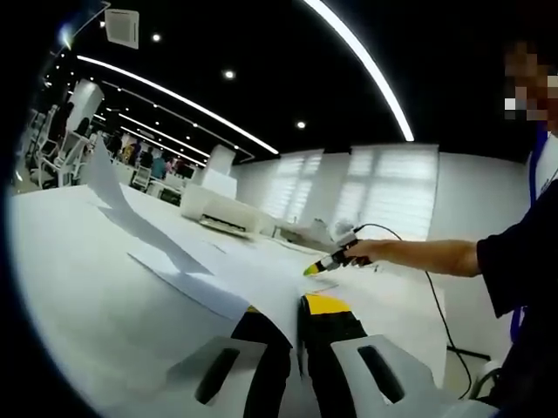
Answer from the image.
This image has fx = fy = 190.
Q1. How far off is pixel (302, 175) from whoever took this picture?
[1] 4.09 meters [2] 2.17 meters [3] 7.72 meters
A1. 1

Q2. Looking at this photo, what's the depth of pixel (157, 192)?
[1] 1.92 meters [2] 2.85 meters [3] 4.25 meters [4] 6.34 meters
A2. 2

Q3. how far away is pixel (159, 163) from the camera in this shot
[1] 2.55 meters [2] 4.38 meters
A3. 2

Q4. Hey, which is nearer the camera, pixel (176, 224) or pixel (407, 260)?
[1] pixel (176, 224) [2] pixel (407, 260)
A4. 2

